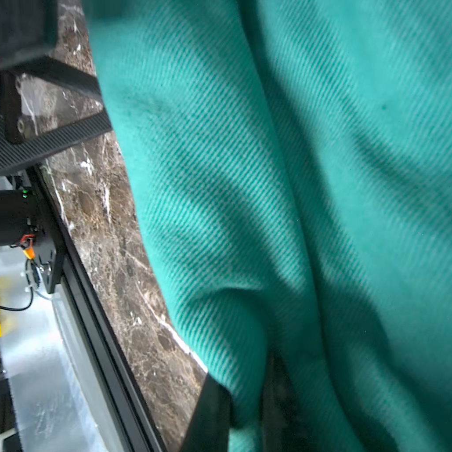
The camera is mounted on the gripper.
Q: Up or down in the image to point at the pants @ (418,158)?
A: Go up.
Q: Horizontal alignment with the pants @ (418,158) requires moving which way, left or right?
A: My answer: right.
